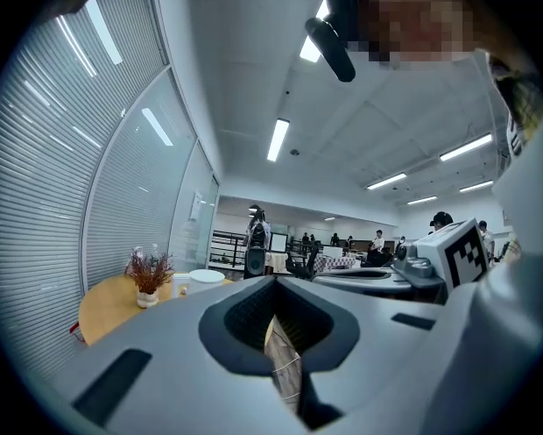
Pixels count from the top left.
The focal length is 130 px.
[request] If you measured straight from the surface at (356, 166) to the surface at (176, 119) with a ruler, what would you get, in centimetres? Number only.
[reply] 457.8
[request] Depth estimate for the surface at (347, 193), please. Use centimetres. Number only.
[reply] 433.4
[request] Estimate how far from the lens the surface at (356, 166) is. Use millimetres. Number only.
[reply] 3634
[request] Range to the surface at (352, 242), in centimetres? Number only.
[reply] 546.2
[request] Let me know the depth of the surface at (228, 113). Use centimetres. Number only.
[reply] 227.3
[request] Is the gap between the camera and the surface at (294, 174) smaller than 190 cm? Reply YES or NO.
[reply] NO
